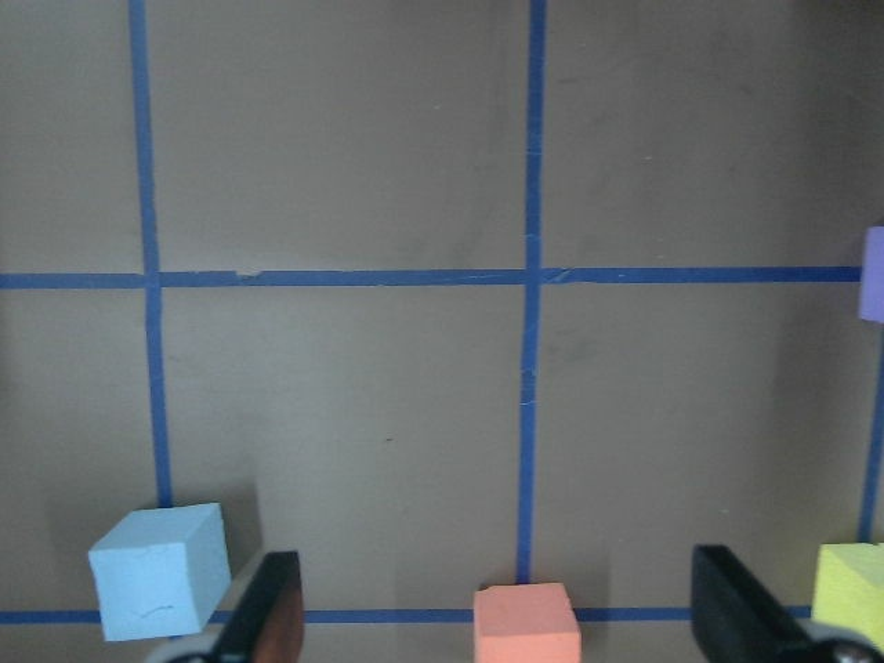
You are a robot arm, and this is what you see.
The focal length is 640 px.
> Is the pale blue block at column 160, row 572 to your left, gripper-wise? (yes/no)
yes
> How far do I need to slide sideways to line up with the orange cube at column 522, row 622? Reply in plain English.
The lateral offset of the orange cube at column 522, row 622 from the gripper fingertips is 3.6 cm to the right.
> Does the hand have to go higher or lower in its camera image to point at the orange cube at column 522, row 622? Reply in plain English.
The gripper, to aim squarely at the orange cube at column 522, row 622, must move in the image down.
